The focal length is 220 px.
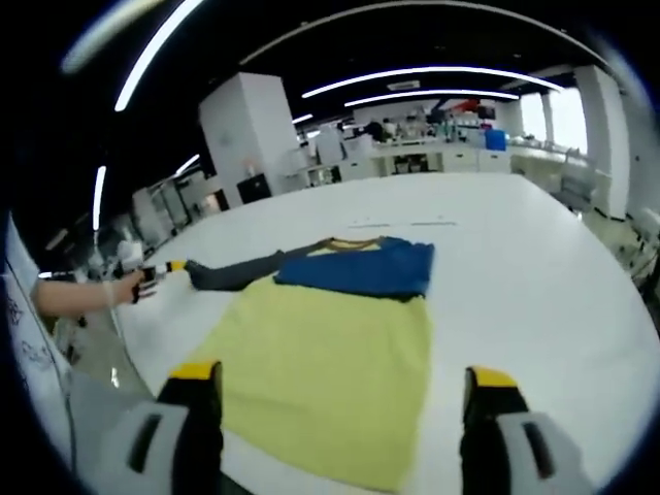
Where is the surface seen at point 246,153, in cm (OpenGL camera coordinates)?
(-121.9, 147.2, -238.5)

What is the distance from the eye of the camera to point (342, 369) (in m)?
0.23

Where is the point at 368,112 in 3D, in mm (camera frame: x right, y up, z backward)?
(868, 4603, -5337)

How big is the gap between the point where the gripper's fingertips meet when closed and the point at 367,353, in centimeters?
13.1

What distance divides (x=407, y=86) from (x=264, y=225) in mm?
6060

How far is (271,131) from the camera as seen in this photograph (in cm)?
244.5

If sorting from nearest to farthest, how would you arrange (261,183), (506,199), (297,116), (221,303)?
(221,303), (506,199), (261,183), (297,116)

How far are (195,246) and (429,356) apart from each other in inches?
42.62

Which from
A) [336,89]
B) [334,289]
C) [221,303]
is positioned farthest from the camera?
[336,89]

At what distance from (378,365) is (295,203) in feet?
2.91

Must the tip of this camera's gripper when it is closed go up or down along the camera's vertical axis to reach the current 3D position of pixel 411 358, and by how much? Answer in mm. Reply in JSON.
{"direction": "down", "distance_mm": 52}

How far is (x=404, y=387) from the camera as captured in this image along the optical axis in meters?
0.20

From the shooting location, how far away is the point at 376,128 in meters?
5.01

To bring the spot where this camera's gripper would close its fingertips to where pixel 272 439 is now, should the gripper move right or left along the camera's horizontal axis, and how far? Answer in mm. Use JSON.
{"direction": "left", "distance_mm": 84}

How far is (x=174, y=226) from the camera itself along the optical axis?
4238mm

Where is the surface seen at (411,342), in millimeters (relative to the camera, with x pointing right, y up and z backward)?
(87, -94, -241)

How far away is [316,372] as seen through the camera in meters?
0.24

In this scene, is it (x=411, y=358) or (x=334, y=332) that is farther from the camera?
(x=334, y=332)

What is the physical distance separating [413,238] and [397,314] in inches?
8.78

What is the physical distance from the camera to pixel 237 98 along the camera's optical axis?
196.3cm

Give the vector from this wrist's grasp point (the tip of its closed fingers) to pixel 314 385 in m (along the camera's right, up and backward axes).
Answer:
(-0.041, -0.085, -0.097)

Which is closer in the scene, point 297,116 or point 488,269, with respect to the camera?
point 488,269

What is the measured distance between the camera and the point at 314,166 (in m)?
2.42

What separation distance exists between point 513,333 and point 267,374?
323 millimetres

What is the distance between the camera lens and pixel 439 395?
0.581 feet

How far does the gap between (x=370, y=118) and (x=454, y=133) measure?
2555 mm
